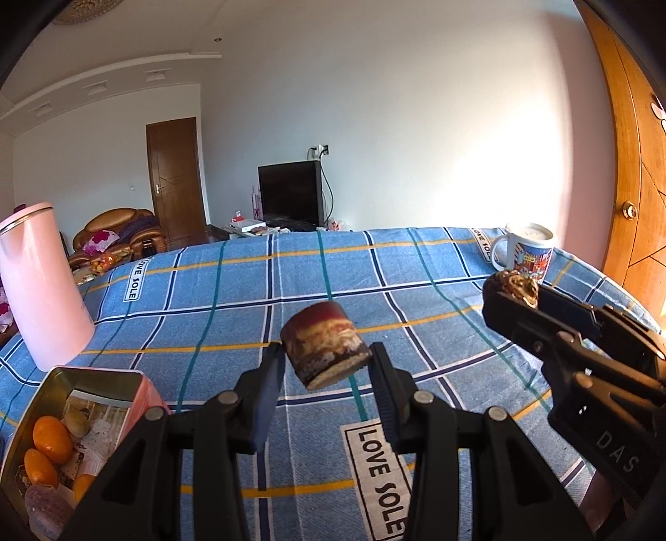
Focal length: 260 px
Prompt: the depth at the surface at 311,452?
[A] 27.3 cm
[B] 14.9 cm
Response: [B]

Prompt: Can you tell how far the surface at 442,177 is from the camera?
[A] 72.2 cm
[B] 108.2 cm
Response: [B]

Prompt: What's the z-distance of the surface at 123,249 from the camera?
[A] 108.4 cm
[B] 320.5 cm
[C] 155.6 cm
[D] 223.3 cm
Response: [D]

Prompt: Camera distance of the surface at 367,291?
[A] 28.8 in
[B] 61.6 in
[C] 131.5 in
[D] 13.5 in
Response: [D]

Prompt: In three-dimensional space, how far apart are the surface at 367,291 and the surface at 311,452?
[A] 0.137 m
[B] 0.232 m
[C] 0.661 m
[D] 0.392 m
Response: [B]

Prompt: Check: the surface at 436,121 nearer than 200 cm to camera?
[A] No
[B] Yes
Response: [B]

